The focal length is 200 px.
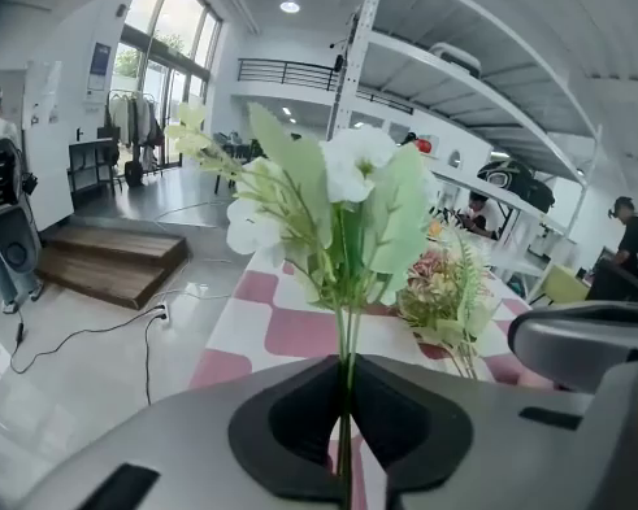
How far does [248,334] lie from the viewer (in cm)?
19.0

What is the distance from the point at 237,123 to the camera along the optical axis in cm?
469.8

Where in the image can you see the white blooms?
[352,175]

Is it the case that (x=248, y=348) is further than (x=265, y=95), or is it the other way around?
(x=265, y=95)

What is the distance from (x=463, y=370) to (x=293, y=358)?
18.9cm

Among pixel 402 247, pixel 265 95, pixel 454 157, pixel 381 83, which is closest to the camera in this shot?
pixel 402 247

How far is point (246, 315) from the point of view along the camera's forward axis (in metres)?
0.21

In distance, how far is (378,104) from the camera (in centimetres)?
479.9

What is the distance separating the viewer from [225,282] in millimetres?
1424

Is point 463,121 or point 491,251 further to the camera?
point 491,251

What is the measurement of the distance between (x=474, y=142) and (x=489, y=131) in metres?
3.44

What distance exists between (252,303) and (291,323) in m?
0.06

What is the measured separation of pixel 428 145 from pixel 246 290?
895 millimetres

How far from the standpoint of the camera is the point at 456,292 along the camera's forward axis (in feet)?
0.60

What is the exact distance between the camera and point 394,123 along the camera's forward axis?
508.9 cm

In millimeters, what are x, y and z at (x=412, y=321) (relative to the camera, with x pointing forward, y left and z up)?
(207, -109, -79)

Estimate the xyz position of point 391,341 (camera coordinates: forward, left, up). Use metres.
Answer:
(0.203, -0.082, -0.101)

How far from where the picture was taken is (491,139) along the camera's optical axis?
3.397ft
